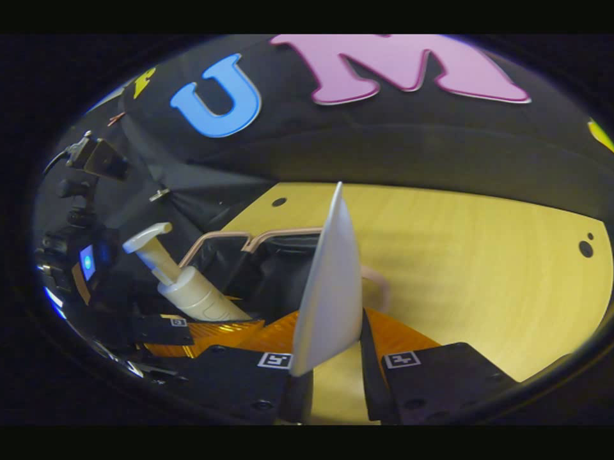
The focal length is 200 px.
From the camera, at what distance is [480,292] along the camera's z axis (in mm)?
191

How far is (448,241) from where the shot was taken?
0.295m

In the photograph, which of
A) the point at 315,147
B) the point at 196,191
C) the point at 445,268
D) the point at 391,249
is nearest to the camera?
the point at 445,268

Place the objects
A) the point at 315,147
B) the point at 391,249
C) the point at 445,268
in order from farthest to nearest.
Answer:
the point at 315,147
the point at 391,249
the point at 445,268

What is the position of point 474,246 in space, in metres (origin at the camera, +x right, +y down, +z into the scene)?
(0.309, 0.026, 0.253)

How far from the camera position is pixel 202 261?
1.470 ft

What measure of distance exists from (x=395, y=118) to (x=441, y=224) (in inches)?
10.18

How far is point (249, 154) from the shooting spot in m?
0.526

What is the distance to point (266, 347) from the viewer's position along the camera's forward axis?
0.268ft

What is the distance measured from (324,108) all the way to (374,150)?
0.156 m

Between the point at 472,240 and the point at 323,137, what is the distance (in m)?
0.402

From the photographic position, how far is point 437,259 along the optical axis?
282mm

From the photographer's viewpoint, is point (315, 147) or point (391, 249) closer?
point (391, 249)

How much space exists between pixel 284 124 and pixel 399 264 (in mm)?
423

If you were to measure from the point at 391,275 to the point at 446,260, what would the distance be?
0.362 feet

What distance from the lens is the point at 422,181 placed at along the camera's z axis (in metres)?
0.400

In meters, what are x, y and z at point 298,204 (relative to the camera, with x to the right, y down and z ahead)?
(-0.029, -0.093, 0.611)

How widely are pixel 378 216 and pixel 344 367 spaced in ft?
1.171

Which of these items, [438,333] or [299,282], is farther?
[299,282]

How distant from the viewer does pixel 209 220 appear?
29.84 inches

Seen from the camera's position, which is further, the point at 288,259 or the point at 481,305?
the point at 288,259

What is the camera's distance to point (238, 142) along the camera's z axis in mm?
475

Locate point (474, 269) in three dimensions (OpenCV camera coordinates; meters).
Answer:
(0.281, 0.071, 0.226)
